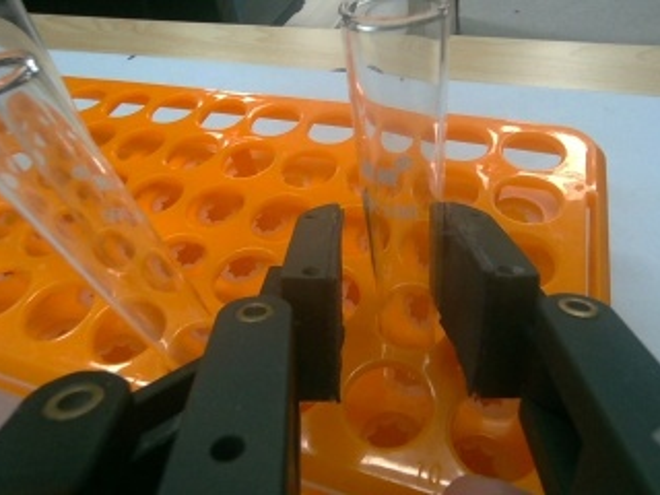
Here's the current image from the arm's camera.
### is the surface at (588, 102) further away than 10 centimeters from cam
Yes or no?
yes

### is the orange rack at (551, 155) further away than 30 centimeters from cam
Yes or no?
no

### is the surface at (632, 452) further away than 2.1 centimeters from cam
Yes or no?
yes

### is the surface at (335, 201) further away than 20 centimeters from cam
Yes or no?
no

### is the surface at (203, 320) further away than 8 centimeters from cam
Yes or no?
yes

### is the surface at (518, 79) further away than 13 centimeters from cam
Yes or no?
yes

